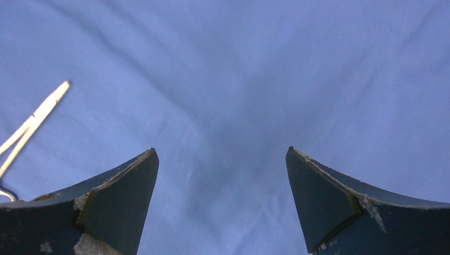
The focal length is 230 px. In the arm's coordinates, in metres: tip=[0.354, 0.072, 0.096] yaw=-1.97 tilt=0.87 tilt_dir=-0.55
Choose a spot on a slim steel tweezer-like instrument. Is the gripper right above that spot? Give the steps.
Slim steel tweezer-like instrument: at (25, 131)
Going straight down, the gripper lands at: (207, 142)
Gap right in the image ≈ -0.165 m
Gap up in the image ≈ 0.012 m
Image right, in the arm's axes = (cos(yaw), sin(yaw)) = (cos(-1.97), sin(-1.97)) = (-0.389, -0.921)
Image up, in the arm's axes = (-sin(yaw), cos(yaw)) = (0.921, -0.389)
Move = gap right × image right + gap up × image up = -0.165 × (-0.389, -0.921) + 0.012 × (0.921, -0.389) = (0.075, 0.147) m
New position = tip + move = (0.354, 0.072) + (0.075, 0.147) = (0.429, 0.219) m
Length of the move = √(0.075² + 0.147²) = 0.165 m
Lined up (within 0.02 m)? 0.165 ≥ 0.02, so no
